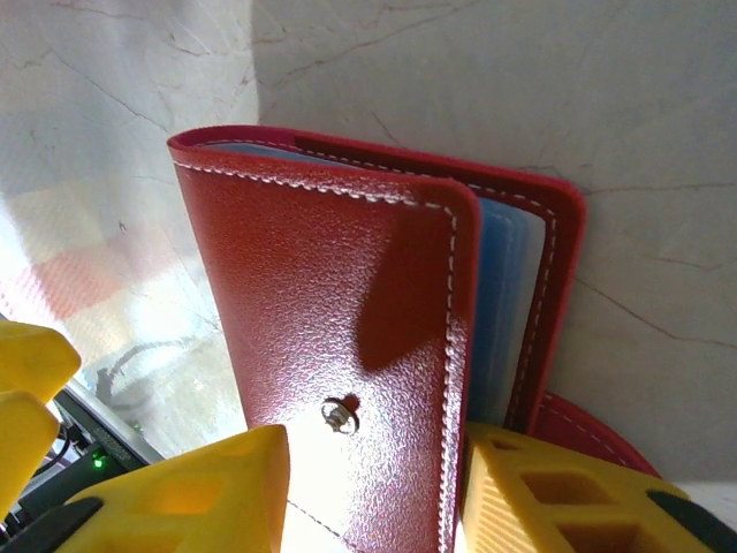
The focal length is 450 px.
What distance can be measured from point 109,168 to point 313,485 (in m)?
0.124

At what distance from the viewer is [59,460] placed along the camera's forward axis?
0.351 metres

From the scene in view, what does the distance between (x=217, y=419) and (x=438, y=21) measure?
7.23 inches

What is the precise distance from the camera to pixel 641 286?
0.067 m

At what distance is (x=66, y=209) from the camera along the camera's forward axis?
0.648ft

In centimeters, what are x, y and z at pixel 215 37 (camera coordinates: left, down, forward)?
(3.2, -5.2, 9.8)

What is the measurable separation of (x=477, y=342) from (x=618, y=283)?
24 mm

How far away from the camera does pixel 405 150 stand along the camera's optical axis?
80 millimetres

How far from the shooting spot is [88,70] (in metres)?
0.135

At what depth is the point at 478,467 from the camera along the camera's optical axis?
7.5 cm

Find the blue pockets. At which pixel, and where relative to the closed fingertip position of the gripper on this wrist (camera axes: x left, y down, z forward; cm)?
(507, 311), offset (-2.1, -3.0, -2.2)

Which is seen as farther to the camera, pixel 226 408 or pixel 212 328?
pixel 226 408

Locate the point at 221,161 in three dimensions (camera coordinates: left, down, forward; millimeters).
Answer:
(25, -20, 79)

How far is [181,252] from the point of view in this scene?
151 mm

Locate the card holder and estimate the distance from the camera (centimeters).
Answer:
[334,311], 8.0 centimeters

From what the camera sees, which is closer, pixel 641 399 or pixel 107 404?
pixel 641 399

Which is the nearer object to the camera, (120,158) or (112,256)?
(120,158)

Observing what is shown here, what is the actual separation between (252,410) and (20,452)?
0.175ft

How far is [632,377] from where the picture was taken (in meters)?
0.075
